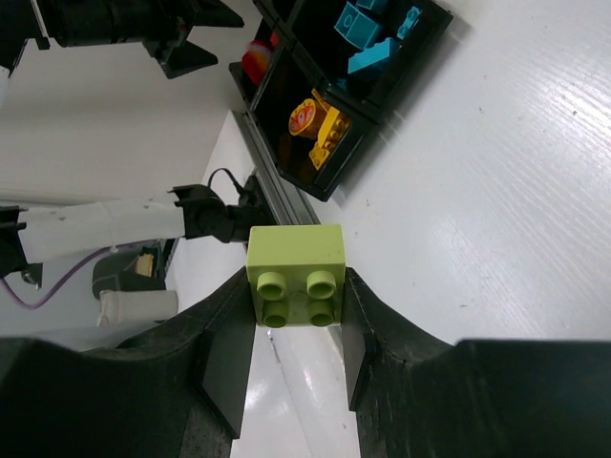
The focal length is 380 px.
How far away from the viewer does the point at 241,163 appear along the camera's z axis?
734 mm

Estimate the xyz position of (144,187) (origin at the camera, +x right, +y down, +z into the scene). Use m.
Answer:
(-0.389, -0.089, 0.857)

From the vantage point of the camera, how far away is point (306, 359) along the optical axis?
522 mm

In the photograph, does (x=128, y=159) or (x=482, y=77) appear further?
(x=128, y=159)

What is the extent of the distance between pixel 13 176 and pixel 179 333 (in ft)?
2.801

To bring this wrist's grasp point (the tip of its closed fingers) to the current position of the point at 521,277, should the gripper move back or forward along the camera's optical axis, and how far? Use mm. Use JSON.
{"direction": "forward", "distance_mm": 150}

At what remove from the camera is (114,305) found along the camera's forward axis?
91.3 cm

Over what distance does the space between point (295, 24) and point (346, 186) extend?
0.692 feet

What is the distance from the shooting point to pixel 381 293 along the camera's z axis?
1.386 feet

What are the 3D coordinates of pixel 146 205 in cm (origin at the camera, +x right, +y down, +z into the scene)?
(-23.2, -2.9, 51.8)

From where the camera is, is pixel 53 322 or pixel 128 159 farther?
pixel 53 322

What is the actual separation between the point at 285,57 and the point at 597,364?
51.8 cm

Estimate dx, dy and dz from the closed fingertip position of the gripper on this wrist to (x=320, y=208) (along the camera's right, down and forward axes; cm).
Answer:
(1.5, -4.4, 37.7)

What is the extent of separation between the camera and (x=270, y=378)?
0.608 meters

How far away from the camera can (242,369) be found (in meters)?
0.114

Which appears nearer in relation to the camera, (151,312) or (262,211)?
(262,211)

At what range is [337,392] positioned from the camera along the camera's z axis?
0.463 metres

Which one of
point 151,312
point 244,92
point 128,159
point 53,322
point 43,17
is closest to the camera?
point 43,17

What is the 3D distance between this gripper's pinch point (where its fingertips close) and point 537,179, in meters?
0.240

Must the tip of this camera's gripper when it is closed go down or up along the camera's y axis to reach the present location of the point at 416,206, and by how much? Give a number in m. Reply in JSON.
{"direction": "up", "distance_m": 0.040}

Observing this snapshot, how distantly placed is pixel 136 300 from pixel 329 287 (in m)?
0.965

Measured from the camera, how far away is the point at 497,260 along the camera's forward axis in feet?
1.037

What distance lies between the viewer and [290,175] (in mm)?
464

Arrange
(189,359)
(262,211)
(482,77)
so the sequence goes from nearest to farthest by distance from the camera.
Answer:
(189,359) < (482,77) < (262,211)

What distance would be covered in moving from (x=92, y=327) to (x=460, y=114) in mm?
2897

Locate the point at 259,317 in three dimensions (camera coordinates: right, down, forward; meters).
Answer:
(-0.019, 0.032, 0.134)

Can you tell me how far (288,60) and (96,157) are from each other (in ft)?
1.620
